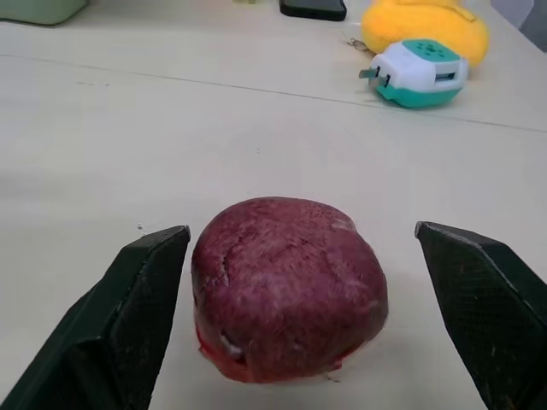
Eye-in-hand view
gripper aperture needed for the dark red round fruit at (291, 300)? 1.9 inches
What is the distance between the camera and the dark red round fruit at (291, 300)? 3.1 inches
